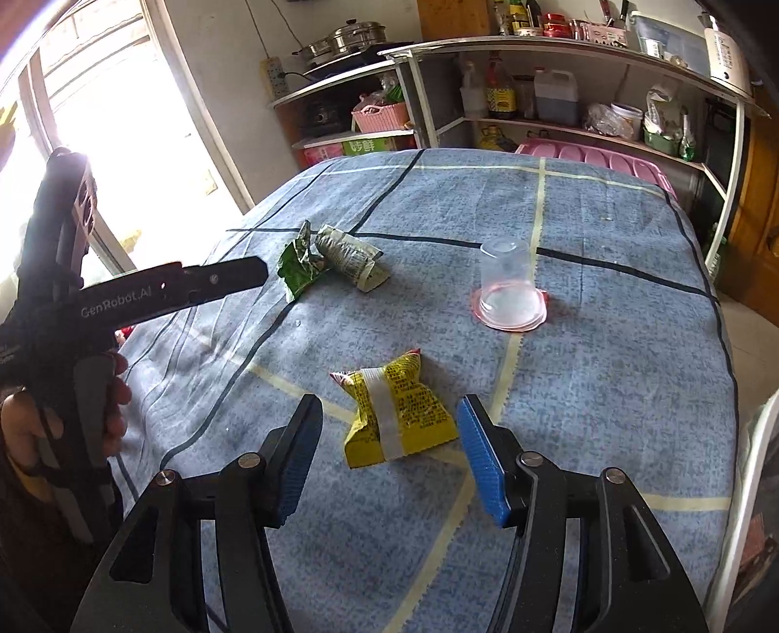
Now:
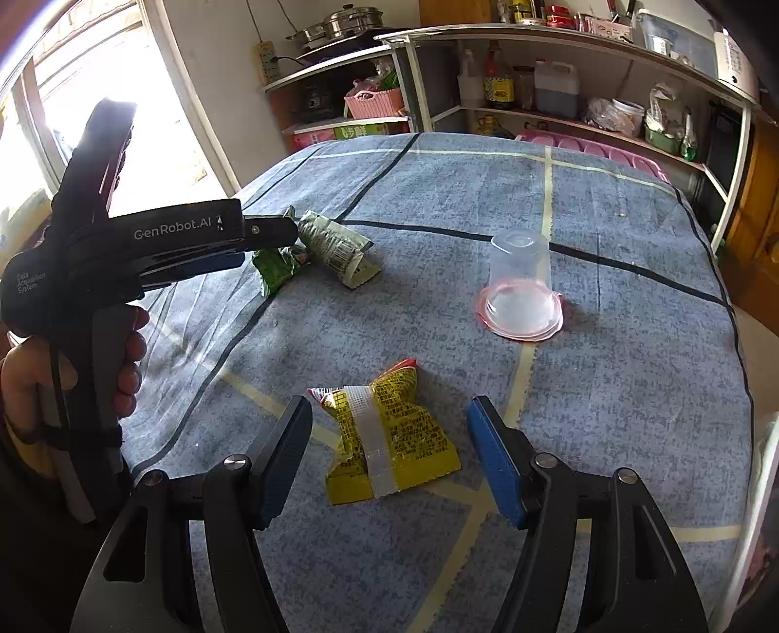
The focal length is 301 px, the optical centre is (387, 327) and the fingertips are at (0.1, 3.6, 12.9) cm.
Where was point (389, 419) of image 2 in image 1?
[397, 392]
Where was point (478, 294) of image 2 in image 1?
[474, 294]
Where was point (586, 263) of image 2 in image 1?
[571, 263]
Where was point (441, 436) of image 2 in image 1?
[440, 409]
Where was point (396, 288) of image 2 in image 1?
[403, 291]
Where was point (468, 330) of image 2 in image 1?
[464, 324]
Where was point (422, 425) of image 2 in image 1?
[424, 398]
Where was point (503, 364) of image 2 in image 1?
[493, 351]
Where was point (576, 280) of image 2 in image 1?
[560, 279]
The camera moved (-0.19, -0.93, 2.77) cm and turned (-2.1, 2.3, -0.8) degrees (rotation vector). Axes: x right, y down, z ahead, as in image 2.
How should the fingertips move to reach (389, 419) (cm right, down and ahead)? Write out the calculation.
Match in image 1: (397, 392)
Lens distortion: small
Corrected for the turn = (397, 392) rotated by (2.1, -2.3, 0.8) degrees = (384, 381)
Shift in y = 381 - 419 = -38 px
Pixels from centre = 381 - 327 = 54 px
Depth = (focal length · move down - pixels from centre · move ahead) / shift = (301 · (-0.93) - 54 · 2.77) / (-38) = (-279.93 - 149.58) / (-38) = -429.51 / (-38) = 11.3 cm
Right of the camera = (x - centre x) · depth / focal length = (389 - 387) · 11.3 / 301 = 0.1 cm
Down from the camera = (y - centre y) · depth / focal length = (419 - 327) · 11.3 / 301 = 3.5 cm
Offset = (right, down, depth) - fingertips = (0.1, 3.5, 11.3) - (0.1, 3.6, 12.9) = (0.0, -0.1, -1.6) cm
Would the fingertips close on that exact spot? yes
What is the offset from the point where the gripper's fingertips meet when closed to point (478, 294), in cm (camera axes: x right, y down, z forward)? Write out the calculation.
Match in image 1: (474, 294)
Lens distortion: small
Corrected for the turn = (474, 294) rotated by (2.1, -2.3, 0.8) degrees = (462, 284)
Shift in x = 462 - 478 = -16 px
Pixels from centre = 462 - 387 = 75 px
Depth = (focal length · move right - pixels from centre · move ahead) / shift = (301 · (-0.19) - 75 · 2.77) / (-16) = (-57.19 - 207.75) / (-16) = -264.94 / (-16) = 16.6 cm
Right of the camera ≈ 5.2 cm
Down from the camera ≈ -1.9 cm
Offset = (right, down, depth) - fingertips = (5.2, -1.9, 16.6) - (0.1, 3.6, 12.9) = (5.1, -5.5, 3.7) cm
Would the fingertips close on that exact spot? no
